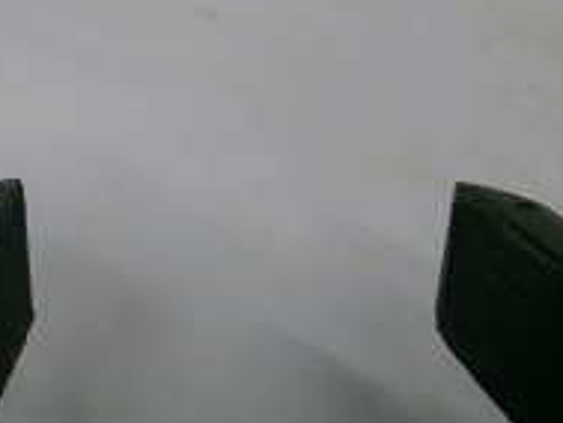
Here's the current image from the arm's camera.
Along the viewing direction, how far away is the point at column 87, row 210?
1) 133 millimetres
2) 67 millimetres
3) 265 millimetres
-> 1
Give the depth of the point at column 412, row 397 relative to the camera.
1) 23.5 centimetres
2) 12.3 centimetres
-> 2
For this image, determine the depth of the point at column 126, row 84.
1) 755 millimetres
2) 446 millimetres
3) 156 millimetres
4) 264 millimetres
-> 3
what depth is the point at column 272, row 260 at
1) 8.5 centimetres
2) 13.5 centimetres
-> 2
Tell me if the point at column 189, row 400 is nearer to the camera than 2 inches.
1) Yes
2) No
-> 2
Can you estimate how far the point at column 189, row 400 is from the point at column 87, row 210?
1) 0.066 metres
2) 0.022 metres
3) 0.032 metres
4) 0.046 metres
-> 4
